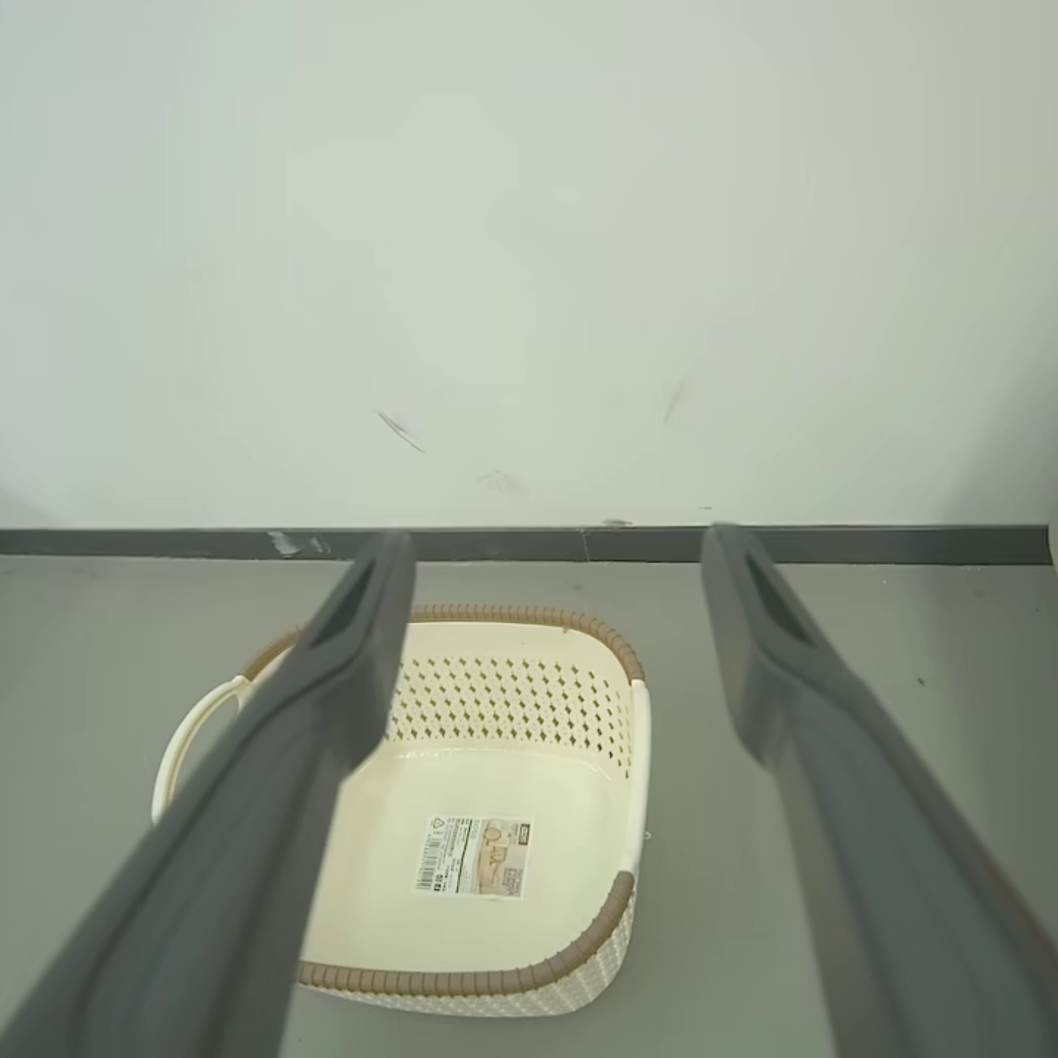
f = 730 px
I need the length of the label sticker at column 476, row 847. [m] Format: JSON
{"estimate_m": 0.078}

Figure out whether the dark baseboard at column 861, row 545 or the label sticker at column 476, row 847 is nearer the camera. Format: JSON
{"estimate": "label sticker"}

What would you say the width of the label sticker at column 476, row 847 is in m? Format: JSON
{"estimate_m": 0.051}

